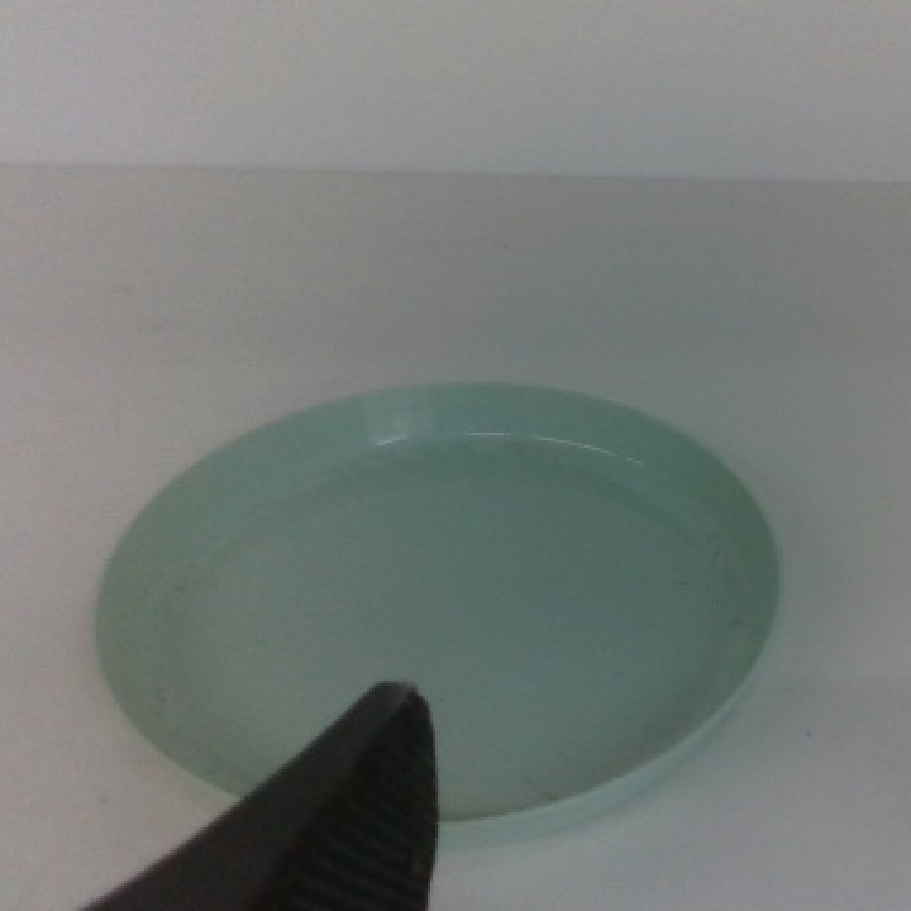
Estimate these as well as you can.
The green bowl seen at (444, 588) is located 23.0 cm from the end effector's fingertips.
